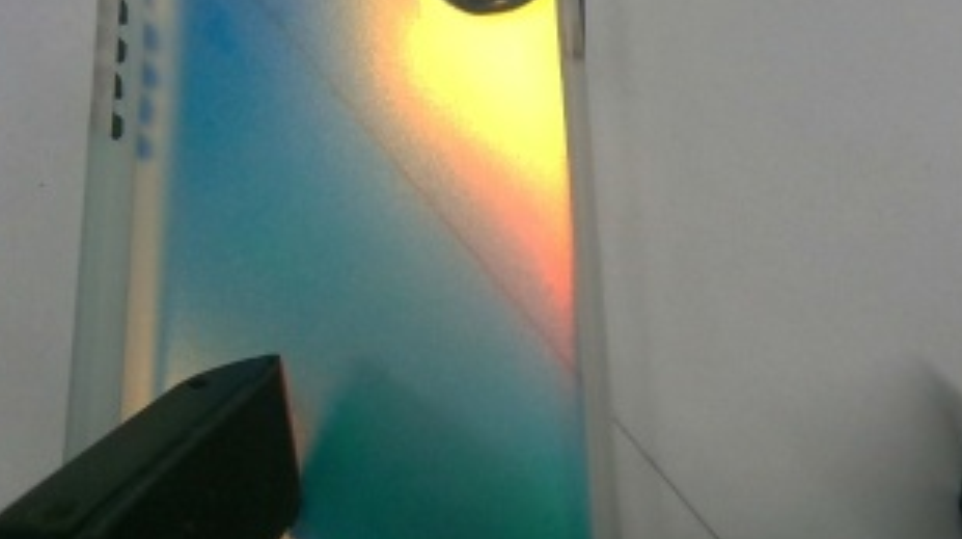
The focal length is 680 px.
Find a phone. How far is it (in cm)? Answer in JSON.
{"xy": [340, 191], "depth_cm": 10.6}
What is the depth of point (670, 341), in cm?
10.0
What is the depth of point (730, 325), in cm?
10.0
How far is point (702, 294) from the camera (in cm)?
10.1
